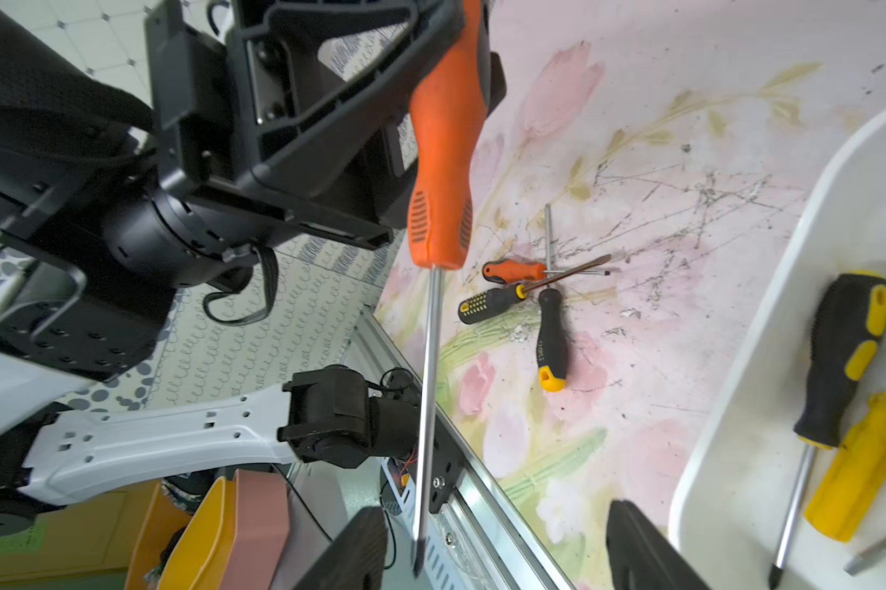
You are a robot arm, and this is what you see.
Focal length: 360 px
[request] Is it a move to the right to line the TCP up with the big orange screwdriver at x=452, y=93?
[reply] no
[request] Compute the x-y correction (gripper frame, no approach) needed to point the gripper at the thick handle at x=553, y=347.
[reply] right: 5.1 centimetres and down: 7.4 centimetres
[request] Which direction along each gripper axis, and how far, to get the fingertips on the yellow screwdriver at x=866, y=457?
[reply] right: 17.3 centimetres, down: 4.2 centimetres and forward: 6.2 centimetres
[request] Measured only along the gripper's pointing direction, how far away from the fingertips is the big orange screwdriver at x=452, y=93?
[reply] about 7.6 centimetres
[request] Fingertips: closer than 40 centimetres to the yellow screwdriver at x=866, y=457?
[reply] yes
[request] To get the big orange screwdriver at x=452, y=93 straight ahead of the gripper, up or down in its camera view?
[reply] up
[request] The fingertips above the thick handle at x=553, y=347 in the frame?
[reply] no
